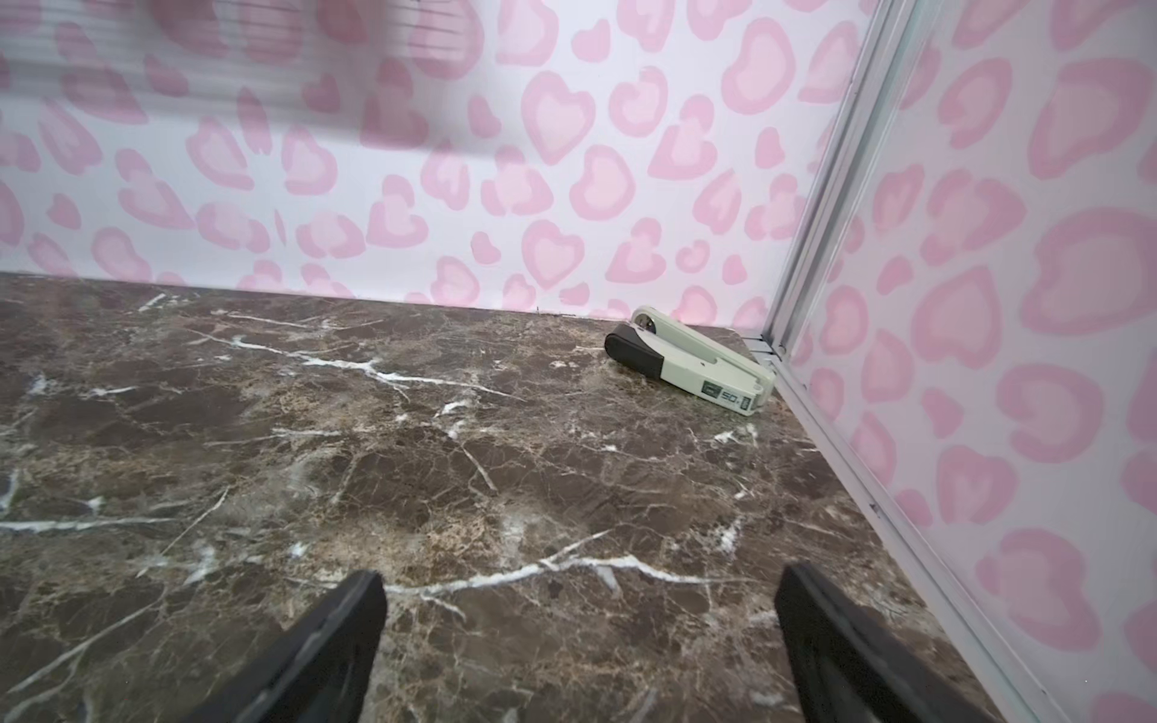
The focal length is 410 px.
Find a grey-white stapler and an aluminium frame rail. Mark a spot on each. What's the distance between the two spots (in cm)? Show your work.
Grey-white stapler: at (695, 366), depth ≈ 35.9 cm
Aluminium frame rail: at (839, 187), depth ≈ 42.2 cm
Difference in the image plane ≈ 24.2 cm
Depth difference = 42.2 − 35.9 = 6.3 cm
Distance = √(difference in the image plane² + depth difference²) = √(24.2² + 6.3²) = 25.0 cm
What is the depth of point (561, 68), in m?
0.393
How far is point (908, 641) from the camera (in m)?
0.210
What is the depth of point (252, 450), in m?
0.272
